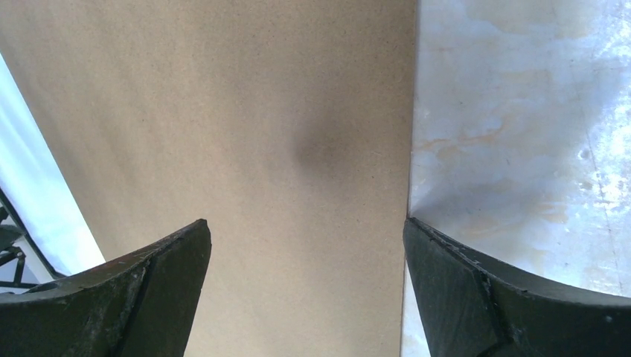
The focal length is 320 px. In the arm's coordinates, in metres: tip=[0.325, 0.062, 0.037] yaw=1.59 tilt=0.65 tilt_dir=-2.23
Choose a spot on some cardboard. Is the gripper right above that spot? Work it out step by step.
Cardboard: at (219, 107)
Spot straight below the gripper: (331, 201)
Offset right in the image ≈ -0.068 m
Offset up in the image ≈ 0.040 m
Image right, in the arm's axes = (cos(yaw), sin(yaw)) = (cos(1.59), sin(1.59)) = (-0.019, 1.000)
Image up, in the arm's axes = (-sin(yaw), cos(yaw)) = (-1.000, -0.019)
Move = offset right × image right + offset up × image up = -0.068 × (-0.019, 1.000) + 0.040 × (-1.000, -0.019) = (-0.039, -0.069) m
Goal = tip + move = (0.325, 0.062) + (-0.039, -0.069) = (0.286, -0.007) m
Distance to move = √((-0.039)² + (-0.069)²) = 0.079 m
Lined up (within 0.02 m)? 0.079 ≥ 0.02, so no
